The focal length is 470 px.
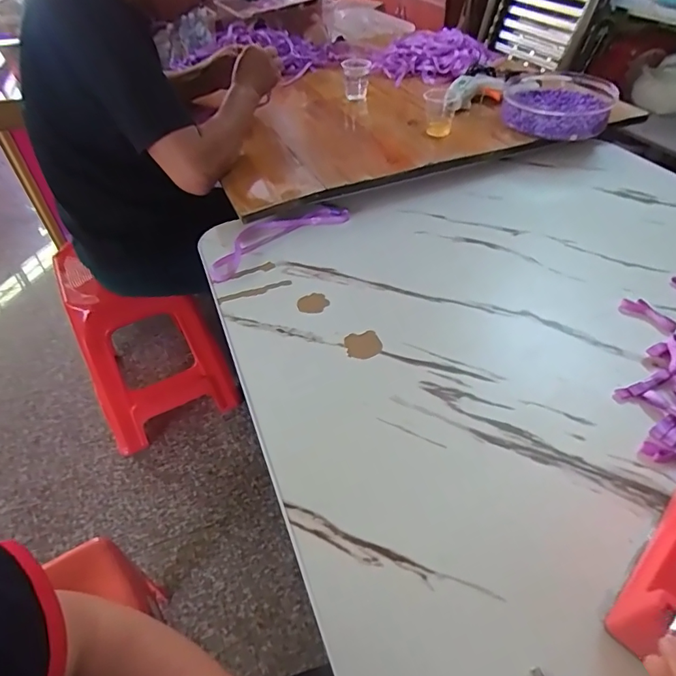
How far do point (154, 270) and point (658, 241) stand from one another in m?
0.983

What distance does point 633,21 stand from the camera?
6.070 ft

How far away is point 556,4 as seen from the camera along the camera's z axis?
7.059ft

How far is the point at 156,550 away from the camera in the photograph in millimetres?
1133

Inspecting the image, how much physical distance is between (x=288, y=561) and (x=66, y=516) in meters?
0.595

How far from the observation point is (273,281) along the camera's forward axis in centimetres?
66.3

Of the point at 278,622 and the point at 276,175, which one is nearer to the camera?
the point at 276,175

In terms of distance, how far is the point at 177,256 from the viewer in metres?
1.008

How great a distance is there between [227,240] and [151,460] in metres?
0.838

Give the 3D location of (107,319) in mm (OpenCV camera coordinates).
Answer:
(-537, -43, 1093)

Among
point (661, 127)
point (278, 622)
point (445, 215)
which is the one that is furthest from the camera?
point (661, 127)

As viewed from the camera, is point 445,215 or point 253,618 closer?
point 445,215

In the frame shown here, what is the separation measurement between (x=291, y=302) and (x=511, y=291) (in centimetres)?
31.1

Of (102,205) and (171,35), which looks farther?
(171,35)

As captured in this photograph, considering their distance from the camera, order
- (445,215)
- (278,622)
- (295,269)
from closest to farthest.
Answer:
(295,269)
(445,215)
(278,622)

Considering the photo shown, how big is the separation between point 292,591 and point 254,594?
8.5 centimetres

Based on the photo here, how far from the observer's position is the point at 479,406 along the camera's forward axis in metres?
0.486

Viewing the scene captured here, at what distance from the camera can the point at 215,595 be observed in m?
1.050

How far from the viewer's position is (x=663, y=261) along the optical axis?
2.349 ft

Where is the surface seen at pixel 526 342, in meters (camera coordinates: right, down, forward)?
(0.219, 0.005, 0.543)

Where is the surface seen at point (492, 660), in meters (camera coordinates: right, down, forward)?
(0.108, 0.226, 0.327)

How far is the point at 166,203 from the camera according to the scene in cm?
88.8

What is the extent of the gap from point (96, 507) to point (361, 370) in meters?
1.031
